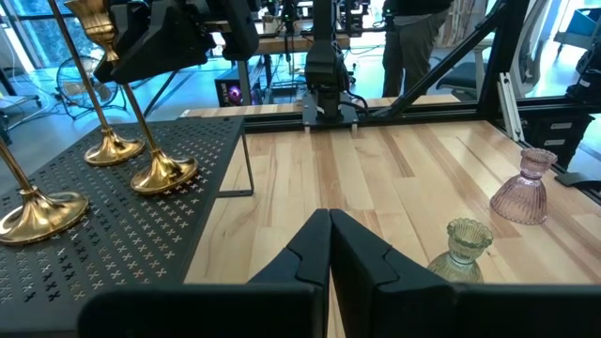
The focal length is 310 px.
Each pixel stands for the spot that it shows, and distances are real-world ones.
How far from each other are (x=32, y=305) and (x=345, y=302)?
224 millimetres

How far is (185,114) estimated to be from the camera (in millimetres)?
864

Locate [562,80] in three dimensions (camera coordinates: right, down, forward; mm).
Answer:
(2544, -898, 2937)

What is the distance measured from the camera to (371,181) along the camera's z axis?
55.0 centimetres

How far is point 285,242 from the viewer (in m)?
0.434

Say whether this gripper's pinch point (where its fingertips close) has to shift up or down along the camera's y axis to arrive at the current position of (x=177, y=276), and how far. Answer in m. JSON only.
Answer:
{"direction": "down", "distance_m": 0.054}

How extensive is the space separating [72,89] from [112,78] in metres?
4.016

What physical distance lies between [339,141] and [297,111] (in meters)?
0.192

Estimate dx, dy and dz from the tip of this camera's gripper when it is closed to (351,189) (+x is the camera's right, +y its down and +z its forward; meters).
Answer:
(0.076, 0.011, 0.424)

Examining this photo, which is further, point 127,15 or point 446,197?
point 446,197

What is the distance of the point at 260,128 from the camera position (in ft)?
2.467

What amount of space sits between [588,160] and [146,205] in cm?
287.6

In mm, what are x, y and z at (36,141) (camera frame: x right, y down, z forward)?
(-2559, -296, 2886)

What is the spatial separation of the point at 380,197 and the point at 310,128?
0.966ft

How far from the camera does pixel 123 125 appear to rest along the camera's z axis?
45.7 cm

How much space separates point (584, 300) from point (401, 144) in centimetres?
65.9

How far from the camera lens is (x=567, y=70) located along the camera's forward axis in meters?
3.150

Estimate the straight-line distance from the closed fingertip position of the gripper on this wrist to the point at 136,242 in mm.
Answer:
196

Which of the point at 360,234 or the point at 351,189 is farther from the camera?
the point at 351,189

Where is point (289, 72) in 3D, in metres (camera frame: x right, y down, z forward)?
(-0.137, -1.050, 3.210)

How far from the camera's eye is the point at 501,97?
67.8cm

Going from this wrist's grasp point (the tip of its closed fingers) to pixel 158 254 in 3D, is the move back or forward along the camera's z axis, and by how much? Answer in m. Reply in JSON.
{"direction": "forward", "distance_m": 0.118}

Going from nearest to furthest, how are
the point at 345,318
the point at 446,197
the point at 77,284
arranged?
the point at 345,318, the point at 77,284, the point at 446,197

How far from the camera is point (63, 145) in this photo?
2.780m

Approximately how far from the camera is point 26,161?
2517mm

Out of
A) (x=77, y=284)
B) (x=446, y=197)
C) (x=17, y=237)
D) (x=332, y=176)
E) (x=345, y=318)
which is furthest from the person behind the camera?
(x=332, y=176)

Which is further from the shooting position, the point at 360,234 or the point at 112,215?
the point at 112,215
